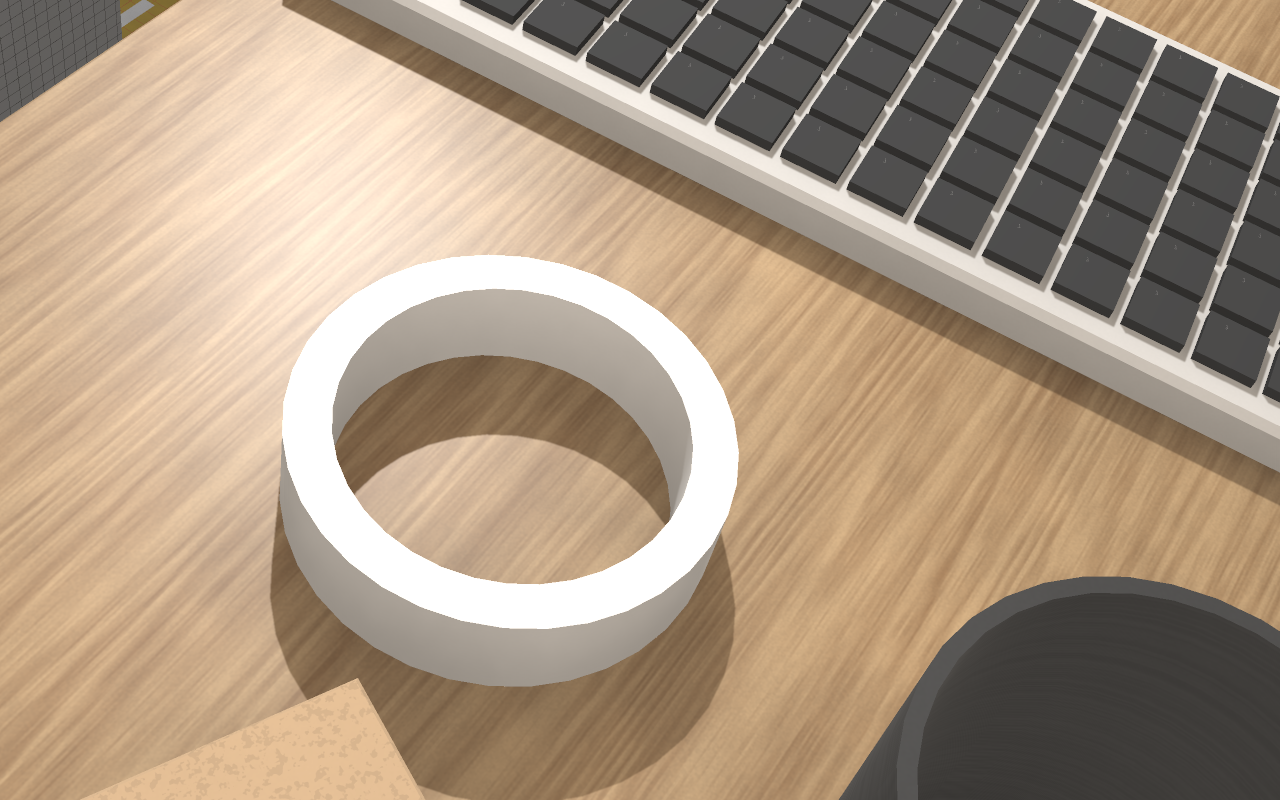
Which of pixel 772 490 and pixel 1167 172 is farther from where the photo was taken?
pixel 1167 172

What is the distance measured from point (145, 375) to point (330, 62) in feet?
0.37

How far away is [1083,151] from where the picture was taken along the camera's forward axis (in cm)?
45.5

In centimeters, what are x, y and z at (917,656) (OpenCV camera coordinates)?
(6.0, 5.6, 37.0)

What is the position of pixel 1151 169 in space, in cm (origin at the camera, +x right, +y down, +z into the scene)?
(13.7, -6.2, 45.7)

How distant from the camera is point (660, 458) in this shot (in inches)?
15.27

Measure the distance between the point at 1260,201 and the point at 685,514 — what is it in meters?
0.20

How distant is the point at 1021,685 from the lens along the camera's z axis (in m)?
0.29

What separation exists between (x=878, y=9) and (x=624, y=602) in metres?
0.22

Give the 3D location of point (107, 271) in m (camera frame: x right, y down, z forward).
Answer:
(-0.122, -0.030, 0.391)

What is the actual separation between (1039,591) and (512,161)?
8.63 inches

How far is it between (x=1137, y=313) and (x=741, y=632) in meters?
0.14

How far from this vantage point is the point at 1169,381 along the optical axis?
416mm

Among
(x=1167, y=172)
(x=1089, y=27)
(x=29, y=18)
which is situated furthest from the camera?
(x=29, y=18)

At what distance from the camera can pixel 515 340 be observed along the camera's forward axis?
39.3cm

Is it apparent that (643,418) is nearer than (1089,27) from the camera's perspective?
Yes

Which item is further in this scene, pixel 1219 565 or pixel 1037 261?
pixel 1037 261

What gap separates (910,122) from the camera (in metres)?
0.45

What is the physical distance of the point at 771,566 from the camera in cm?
37.7

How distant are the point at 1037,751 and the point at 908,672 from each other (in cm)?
6.2

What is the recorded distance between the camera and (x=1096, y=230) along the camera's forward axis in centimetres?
43.7

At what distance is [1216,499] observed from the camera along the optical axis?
413 mm

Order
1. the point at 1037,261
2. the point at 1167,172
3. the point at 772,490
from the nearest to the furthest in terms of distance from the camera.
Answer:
the point at 772,490 < the point at 1037,261 < the point at 1167,172
